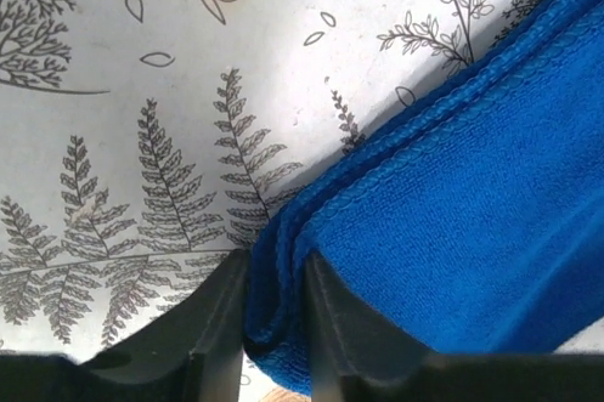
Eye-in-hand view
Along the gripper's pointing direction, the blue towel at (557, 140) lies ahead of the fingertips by 3.7 cm.
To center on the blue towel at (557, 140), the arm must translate right.
